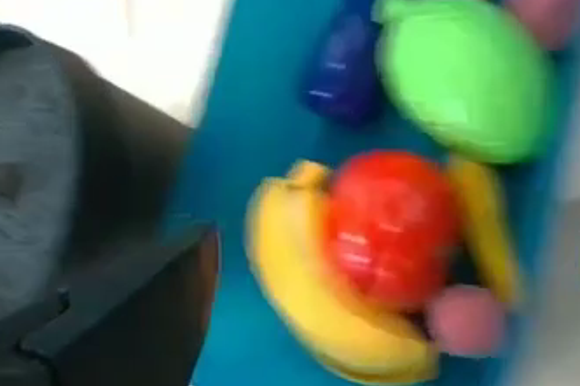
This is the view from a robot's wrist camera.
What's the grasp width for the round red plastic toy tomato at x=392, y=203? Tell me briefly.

roughly 5 cm

